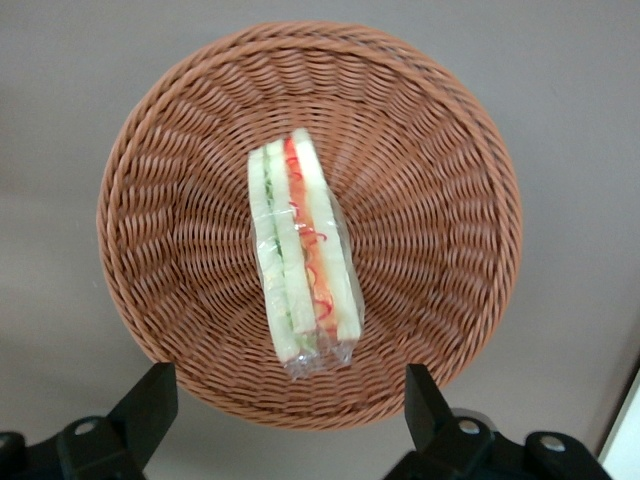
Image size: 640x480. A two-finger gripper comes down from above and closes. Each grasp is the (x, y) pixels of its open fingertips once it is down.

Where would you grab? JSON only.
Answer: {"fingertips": [[253, 310], [371, 278]]}

